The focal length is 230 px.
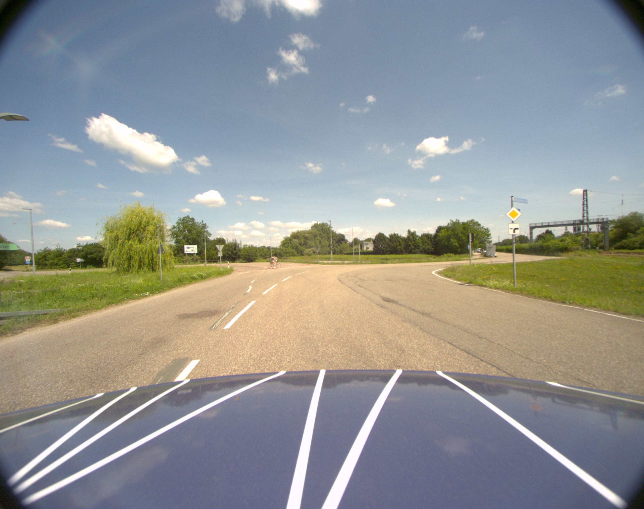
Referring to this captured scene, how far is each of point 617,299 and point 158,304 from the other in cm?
1544

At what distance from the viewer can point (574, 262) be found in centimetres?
2106

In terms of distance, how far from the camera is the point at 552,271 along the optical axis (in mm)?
13922

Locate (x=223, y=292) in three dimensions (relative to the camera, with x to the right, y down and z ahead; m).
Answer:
(-5.02, 1.79, 11.43)

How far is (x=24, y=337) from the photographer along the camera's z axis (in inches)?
212

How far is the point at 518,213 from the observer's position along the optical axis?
326 inches

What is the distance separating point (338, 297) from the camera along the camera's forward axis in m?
7.96

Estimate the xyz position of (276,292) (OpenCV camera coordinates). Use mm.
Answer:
(-2112, 1611, 10156)

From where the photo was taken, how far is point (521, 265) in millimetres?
19289

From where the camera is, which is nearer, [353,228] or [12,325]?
[12,325]

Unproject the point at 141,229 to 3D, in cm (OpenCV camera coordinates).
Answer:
(-2276, -343, 2834)

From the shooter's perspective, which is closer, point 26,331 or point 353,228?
point 26,331

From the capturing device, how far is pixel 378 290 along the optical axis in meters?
9.13

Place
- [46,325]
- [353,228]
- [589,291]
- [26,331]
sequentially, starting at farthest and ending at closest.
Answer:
[353,228] > [589,291] > [46,325] > [26,331]

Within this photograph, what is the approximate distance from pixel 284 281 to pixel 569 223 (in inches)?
3678

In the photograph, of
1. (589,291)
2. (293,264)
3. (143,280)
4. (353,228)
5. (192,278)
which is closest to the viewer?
(589,291)

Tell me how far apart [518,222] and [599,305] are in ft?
12.5

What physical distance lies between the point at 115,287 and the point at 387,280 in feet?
44.7

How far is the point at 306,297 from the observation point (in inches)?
345

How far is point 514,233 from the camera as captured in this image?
827 centimetres

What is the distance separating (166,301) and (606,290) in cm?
1724

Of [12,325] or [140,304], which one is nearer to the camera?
[12,325]

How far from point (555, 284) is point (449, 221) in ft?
184
